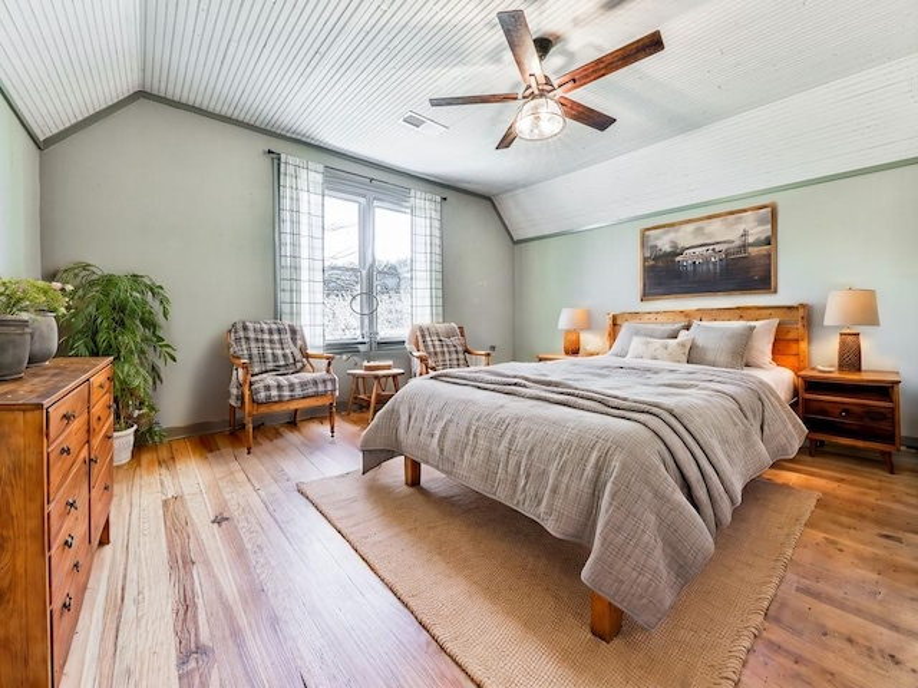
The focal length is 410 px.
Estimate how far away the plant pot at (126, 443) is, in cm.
281.1
